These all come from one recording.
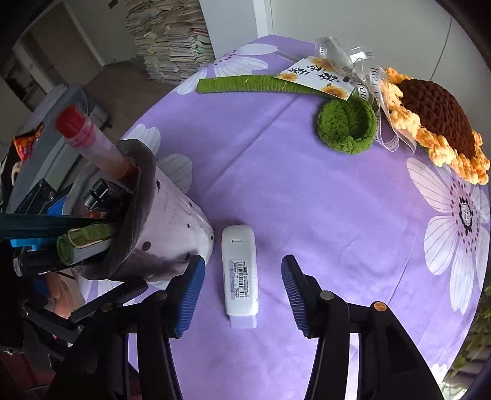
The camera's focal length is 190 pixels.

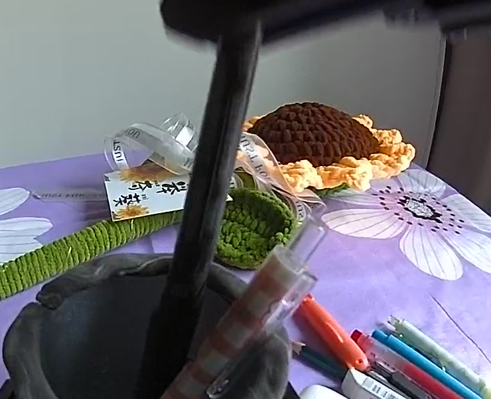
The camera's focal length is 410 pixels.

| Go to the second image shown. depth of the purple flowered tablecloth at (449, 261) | 13.0in |
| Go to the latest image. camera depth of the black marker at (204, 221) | 3.4in |
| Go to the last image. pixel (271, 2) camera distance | 2.9in |
